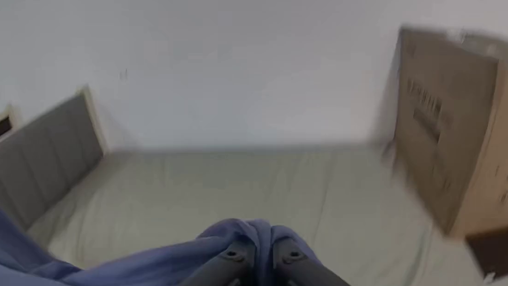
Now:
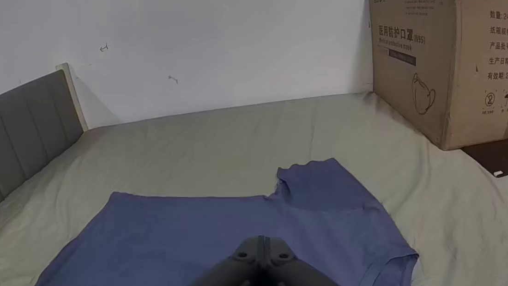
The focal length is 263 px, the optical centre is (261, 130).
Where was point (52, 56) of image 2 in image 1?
[72, 76]
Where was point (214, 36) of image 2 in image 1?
[235, 75]
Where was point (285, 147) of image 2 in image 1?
[295, 216]
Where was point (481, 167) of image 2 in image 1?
[476, 268]
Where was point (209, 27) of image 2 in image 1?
[230, 65]
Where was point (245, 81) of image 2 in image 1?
[265, 122]
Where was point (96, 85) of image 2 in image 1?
[116, 110]
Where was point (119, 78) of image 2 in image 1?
[139, 106]
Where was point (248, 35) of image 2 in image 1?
[270, 77]
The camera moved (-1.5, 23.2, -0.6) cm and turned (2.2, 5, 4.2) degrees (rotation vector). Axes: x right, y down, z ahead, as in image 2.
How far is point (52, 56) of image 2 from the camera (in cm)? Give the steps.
Same point in image 1: (72, 76)
Lens distortion: too large to triangulate
Depth: about 110.3 cm
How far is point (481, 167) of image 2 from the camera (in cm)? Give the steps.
Same point in image 1: (476, 268)
Lens distortion: too large to triangulate
Depth: about 50.3 cm
